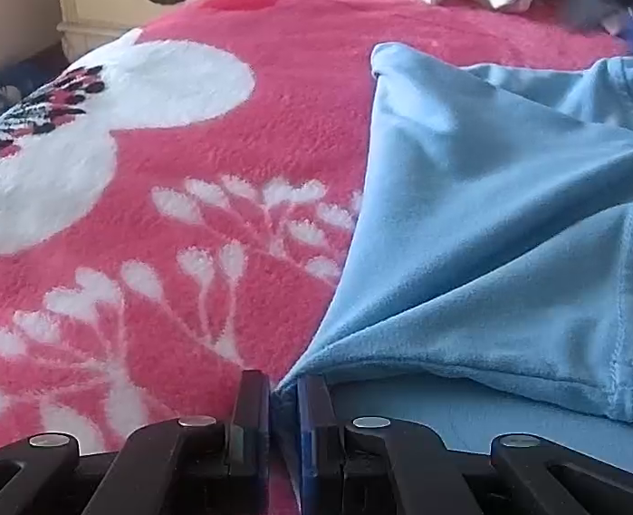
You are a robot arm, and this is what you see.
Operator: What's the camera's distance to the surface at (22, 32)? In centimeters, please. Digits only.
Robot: 127.5
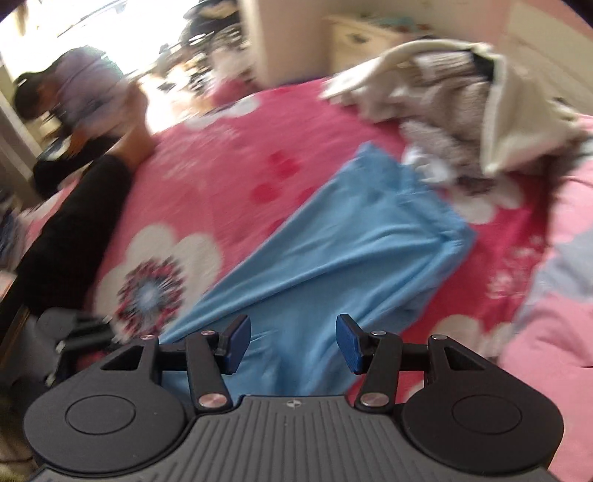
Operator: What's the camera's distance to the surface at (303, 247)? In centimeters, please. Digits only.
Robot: 38.1
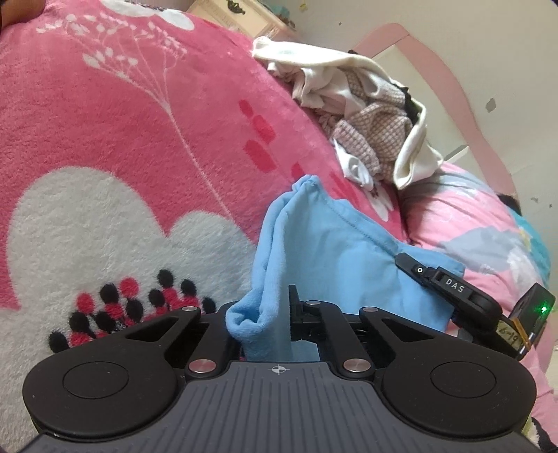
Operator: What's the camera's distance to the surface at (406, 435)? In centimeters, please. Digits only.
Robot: 3.5
